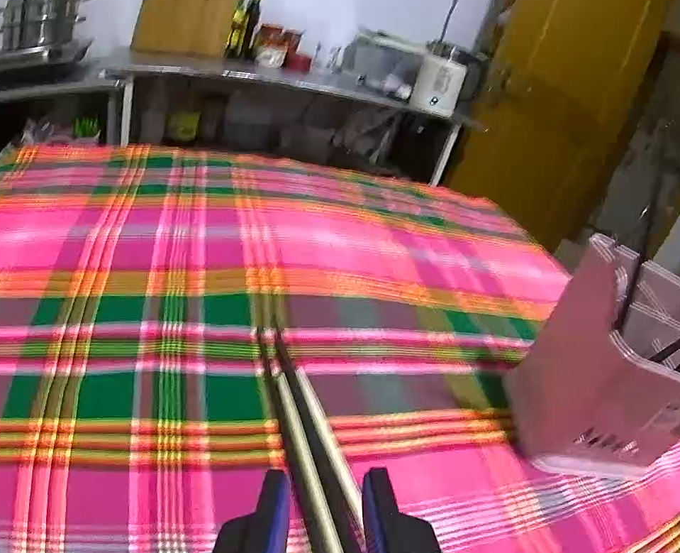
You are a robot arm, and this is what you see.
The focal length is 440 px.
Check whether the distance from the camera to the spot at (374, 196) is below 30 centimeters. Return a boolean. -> false
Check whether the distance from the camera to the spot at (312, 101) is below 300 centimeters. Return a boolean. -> true
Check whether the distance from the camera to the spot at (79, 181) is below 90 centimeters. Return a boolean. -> true
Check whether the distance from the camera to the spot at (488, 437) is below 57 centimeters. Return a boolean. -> true
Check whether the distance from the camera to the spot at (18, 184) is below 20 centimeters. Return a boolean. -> false
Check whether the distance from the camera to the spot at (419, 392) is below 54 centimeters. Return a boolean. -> true
